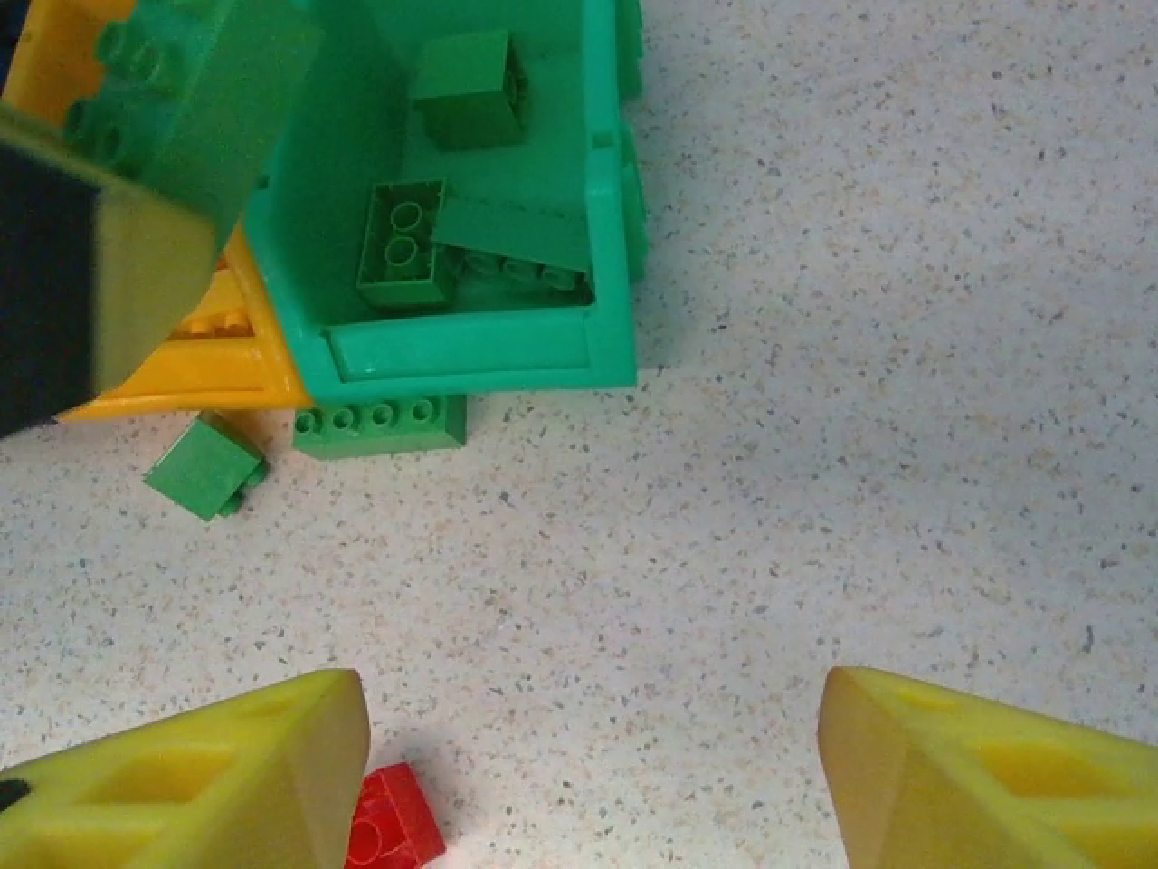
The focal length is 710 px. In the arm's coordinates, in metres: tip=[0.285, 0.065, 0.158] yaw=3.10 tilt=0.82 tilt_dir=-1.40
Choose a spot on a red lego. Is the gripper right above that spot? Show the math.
Red lego: pixel (395, 819)
Spot straight below the gripper: (689, 694)
Error right in the picture ≈ -0.091 m
Error up in the picture ≈ -0.037 m
Picture right, in the arm's axes = (cos(yaw), sin(yaw)) = (cos(3.10), sin(3.10)) = (-0.999, 0.042)
Picture up, in the arm's axes = (-sin(yaw), cos(yaw)) = (-0.042, -0.999)
Move = error right * picture right + error up * picture up = -0.091 * (-0.999, 0.042) + (-0.037) * (-0.042, -0.999) = (0.092, 0.033) m
Target = tip + move = (0.285, 0.065) + (0.092, 0.033) = (0.377, 0.098) m
Distance to move = sqrt(0.092^2 + 0.033^2) = 0.098 m
Lined up (within 0.02 m)? 0.098 >= 0.02, so no
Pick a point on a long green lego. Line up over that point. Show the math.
Long green lego: pixel (380, 426)
Spot straight below the gripper: (689, 694)
Error right in the picture ≈ -0.104 m
Error up in the picture ≈ 0.093 m
Picture right, in the arm's axes = (cos(yaw), sin(yaw)) = (cos(3.10), sin(3.10)) = (-0.999, 0.042)
Picture up, in the arm's axes = (-sin(yaw), cos(yaw)) = (-0.042, -0.999)
Move = error right * picture right + error up * picture up = -0.104 * (-0.999, 0.042) + 0.093 * (-0.042, -0.999) = (0.100, -0.097) m
Target = tip + move = (0.285, 0.065) + (0.100, -0.097) = (0.385, -0.032) m
Distance to move = sqrt(0.100^2 + (-0.097)^2) = 0.139 m
Lined up to begin with (within 0.02 m)? 0.139 >= 0.02, so no
